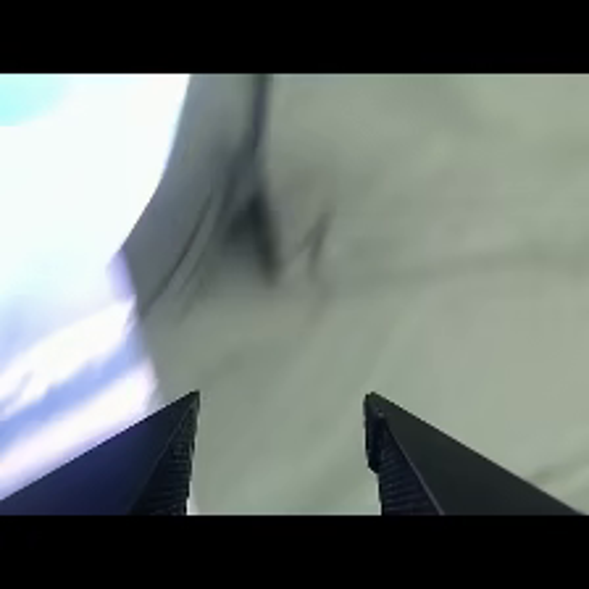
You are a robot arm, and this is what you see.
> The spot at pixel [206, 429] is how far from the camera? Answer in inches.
11.7 in
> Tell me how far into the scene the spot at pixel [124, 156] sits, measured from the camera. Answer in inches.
8.7 in
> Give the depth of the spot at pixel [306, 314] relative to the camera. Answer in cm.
29.4 cm
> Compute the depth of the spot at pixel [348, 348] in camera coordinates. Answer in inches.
12.4 in
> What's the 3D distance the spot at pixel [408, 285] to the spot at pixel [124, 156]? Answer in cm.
15.8 cm
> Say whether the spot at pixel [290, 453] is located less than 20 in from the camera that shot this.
yes
